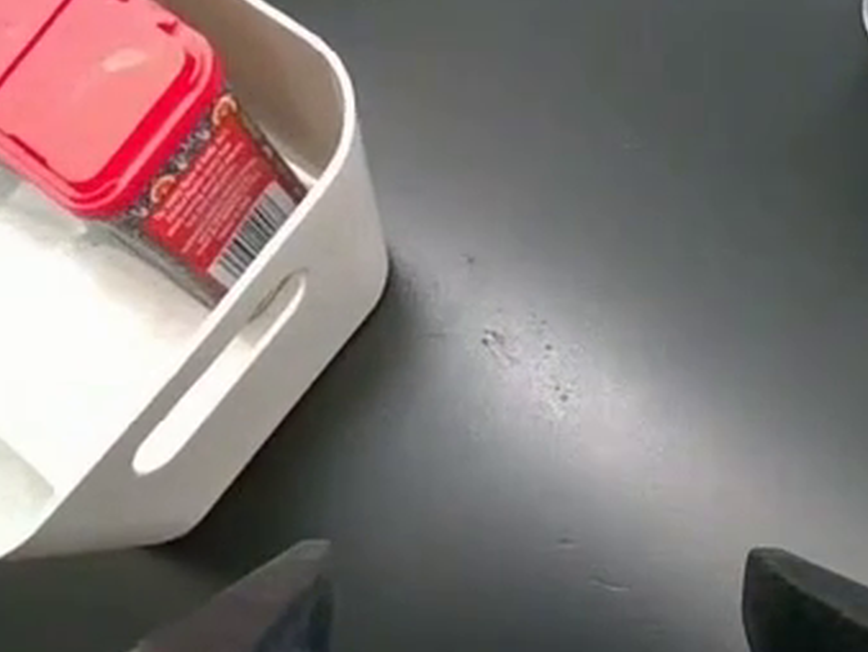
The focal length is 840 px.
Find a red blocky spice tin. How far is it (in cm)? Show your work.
Position in the image: (101, 106)
Endpoints: (57, 198), (187, 26)
Span in pixels = √((187 − 57)² + (198 − 26)²) = 216 px
True span ≈ 4.7 cm
Distance = focal length × true span ÷ span in pixels = 840 × 4.7 ÷ 216 = 18.3 cm
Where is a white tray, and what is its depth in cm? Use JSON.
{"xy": [73, 401], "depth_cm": 25.8}
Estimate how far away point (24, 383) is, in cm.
26.1
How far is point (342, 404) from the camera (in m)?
0.25
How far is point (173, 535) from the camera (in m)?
0.24
